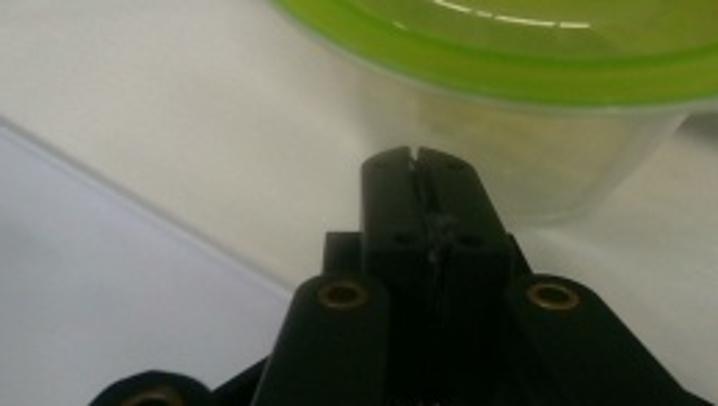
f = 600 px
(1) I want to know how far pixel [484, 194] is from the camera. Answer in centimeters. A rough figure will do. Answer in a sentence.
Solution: Pixel [484, 194] is at a depth of 9 cm.
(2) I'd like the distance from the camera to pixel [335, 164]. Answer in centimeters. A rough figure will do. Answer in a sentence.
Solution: From where the picture was taken, pixel [335, 164] is about 15 cm away.
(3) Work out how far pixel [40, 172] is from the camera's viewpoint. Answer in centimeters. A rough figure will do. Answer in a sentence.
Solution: The distance from the camera to pixel [40, 172] is 17 cm.
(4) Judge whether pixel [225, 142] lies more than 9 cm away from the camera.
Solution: Yes
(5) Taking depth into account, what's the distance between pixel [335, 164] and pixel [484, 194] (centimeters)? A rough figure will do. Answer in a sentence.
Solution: distance from pixel [335, 164] to pixel [484, 194] is roughly 6 cm
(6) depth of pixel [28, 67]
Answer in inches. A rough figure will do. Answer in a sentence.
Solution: The camera is separated from pixel [28, 67] by 7 in.
